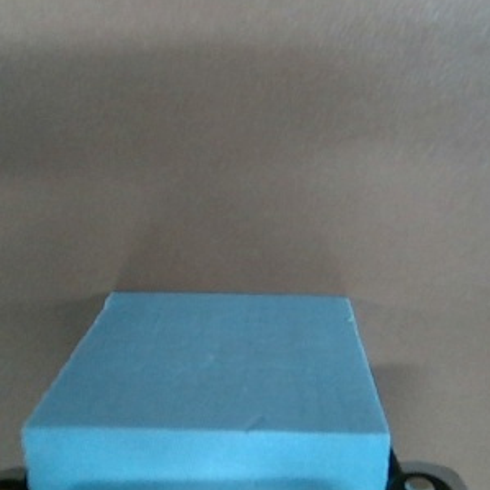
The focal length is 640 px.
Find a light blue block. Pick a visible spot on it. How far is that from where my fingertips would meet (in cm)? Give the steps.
Where the fingertips would meet: at (224, 425), depth ≈ 16.4 cm
Light blue block: at (205, 441), depth ≈ 10.4 cm
Ahead = object depth - fingertip depth = 10.4 - 16.4 = -6.0 cm
Right of the fingertips ≈ 0.1 cm
Down from the fingertips ≈ -1.9 cm
Distance = √(ahead² + right² + down²) = √((-6.0)² + 0.1² + (-1.9)²) = 6.3 cm
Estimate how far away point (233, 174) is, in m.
0.152
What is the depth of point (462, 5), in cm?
14.1
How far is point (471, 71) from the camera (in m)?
0.145
